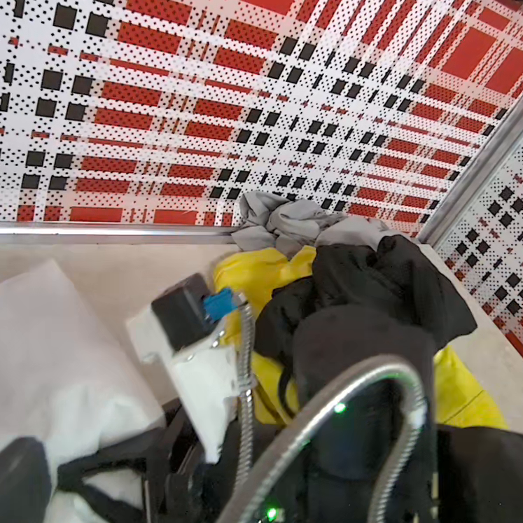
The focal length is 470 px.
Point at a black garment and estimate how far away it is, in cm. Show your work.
Pixel: (386, 279)
Endpoints: (264, 309), (457, 290)
Size in the image = sqrt((457 - 264)^2 + (309 - 290)^2) = 194 px
Actual size ≈ 20.0 cm
Depth = focal length * actual size / size in the image = 470 * 20.0 / 194 = 48.5 cm
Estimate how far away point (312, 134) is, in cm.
71.3
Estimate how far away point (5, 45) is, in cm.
45.5
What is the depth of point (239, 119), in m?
0.638
